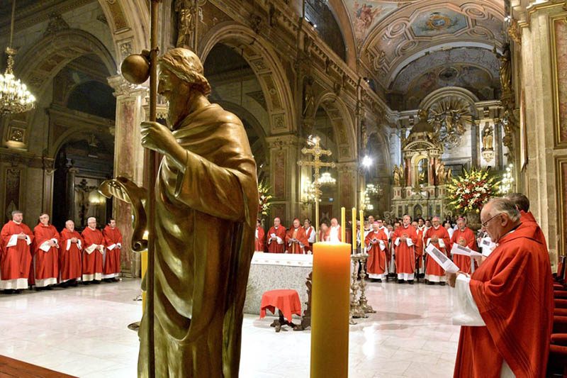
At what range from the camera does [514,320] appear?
90.7 inches

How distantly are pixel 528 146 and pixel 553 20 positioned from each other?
1992 mm

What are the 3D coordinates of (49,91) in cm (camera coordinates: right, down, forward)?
(-873, -363, 1587)

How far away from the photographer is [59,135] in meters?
16.4

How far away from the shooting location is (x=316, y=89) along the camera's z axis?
16531mm

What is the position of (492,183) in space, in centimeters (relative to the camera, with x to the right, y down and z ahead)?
(1135, -31, 2302)

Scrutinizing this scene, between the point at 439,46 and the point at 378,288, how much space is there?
743 inches

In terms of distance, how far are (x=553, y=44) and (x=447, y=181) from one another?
58.0ft

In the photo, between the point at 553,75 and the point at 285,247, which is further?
the point at 285,247

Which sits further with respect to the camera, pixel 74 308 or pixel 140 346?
pixel 74 308

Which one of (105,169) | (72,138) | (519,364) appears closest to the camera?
(519,364)

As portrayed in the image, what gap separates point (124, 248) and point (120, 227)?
51cm

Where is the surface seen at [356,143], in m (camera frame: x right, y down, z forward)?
(3.45, -2.15, 20.16)

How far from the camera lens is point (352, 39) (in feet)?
66.5

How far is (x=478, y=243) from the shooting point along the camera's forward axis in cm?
1185

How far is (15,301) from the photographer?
7770mm

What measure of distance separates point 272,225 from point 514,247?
12791 millimetres

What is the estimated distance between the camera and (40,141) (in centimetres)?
1570

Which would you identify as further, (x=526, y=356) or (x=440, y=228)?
(x=440, y=228)

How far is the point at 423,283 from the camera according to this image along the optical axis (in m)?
11.5

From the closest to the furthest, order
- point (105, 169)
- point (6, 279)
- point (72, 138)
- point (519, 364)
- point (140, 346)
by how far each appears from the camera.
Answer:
point (140, 346), point (519, 364), point (6, 279), point (72, 138), point (105, 169)

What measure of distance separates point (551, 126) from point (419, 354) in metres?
4.16

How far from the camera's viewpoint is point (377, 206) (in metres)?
25.1
